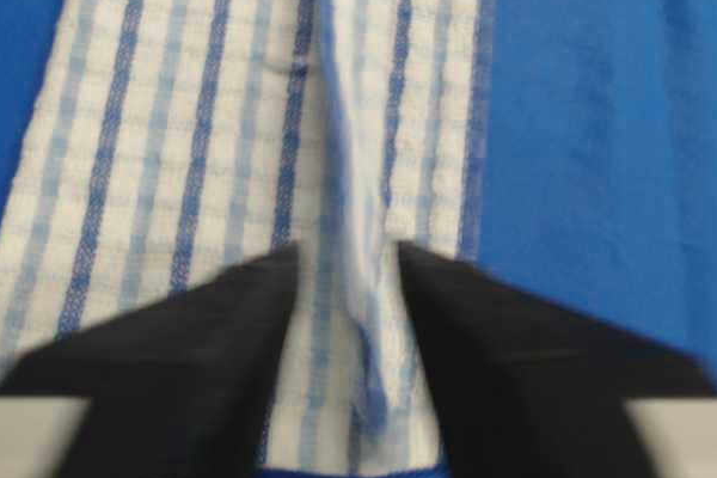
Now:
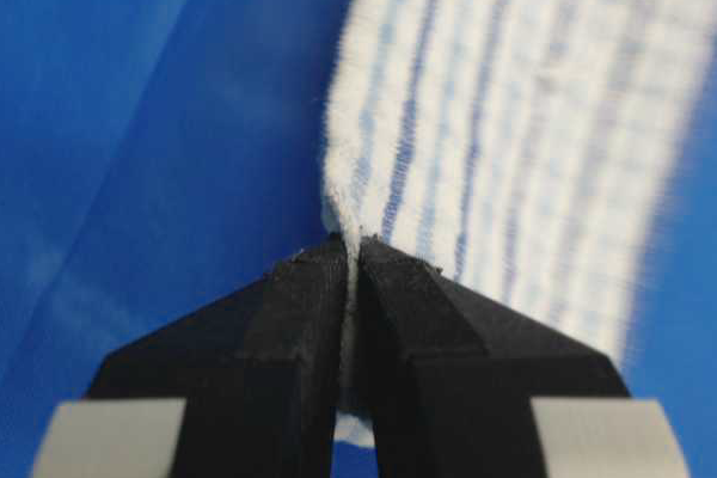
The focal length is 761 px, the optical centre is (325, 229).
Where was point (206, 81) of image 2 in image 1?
out of view
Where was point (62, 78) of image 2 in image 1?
out of view
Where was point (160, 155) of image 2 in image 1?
out of view
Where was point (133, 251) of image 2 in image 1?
out of view
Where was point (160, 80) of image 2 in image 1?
out of view
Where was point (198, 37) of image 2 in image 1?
out of view
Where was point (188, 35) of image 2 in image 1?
out of view
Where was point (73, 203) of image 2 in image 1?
out of view
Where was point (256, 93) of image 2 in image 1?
out of view
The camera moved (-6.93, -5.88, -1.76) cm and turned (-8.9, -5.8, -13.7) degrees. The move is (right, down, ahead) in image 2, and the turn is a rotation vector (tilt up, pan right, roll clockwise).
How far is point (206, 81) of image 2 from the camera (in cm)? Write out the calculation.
Same point in image 1: out of view, so can't triangulate
Depth ≈ 24.3 cm
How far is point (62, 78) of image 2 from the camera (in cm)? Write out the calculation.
Same point in image 1: out of view, so can't triangulate
Depth ≈ 24.0 cm
